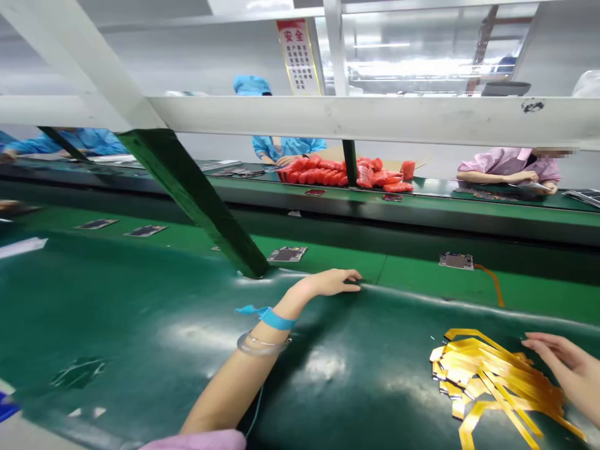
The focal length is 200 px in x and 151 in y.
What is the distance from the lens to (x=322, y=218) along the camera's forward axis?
2.539 ft

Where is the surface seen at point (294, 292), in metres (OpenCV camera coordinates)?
(-0.007, 0.149, 0.359)

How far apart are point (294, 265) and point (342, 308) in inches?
8.47

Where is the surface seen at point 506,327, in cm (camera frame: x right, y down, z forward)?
(37.1, 26.7, 25.4)

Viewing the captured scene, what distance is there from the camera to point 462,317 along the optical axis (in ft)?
0.980

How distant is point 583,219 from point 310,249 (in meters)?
0.993

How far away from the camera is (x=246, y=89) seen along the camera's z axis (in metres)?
1.204

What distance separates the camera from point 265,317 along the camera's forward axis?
0.361 m

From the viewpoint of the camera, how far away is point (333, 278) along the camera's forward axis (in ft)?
1.229

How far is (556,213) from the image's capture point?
0.423m

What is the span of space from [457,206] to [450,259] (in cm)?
36.1

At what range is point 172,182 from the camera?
0.385 metres

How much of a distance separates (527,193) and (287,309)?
120.2 cm

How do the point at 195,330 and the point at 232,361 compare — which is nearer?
the point at 232,361

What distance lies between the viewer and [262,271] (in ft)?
1.844

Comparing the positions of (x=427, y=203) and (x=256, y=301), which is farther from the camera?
(x=427, y=203)

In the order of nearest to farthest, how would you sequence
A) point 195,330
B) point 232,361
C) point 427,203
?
point 232,361 → point 195,330 → point 427,203

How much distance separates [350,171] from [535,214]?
799 millimetres

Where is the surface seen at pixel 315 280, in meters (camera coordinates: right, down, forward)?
(0.027, 0.128, 0.363)

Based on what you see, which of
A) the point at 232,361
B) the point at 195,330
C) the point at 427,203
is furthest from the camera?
the point at 427,203

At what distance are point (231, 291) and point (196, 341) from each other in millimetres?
126

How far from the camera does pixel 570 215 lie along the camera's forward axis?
15.66 inches
